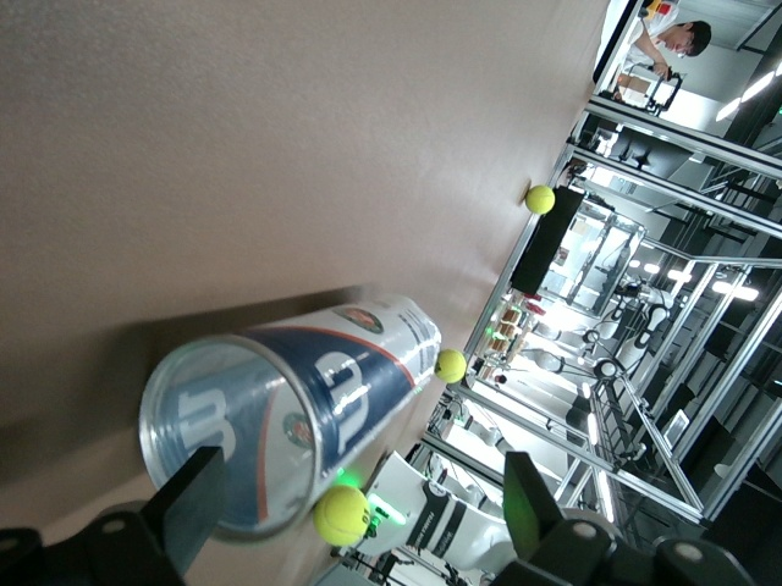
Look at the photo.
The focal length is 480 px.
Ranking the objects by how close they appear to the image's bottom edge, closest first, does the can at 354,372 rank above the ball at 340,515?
no
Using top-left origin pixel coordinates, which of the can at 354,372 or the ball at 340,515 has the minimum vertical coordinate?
the can
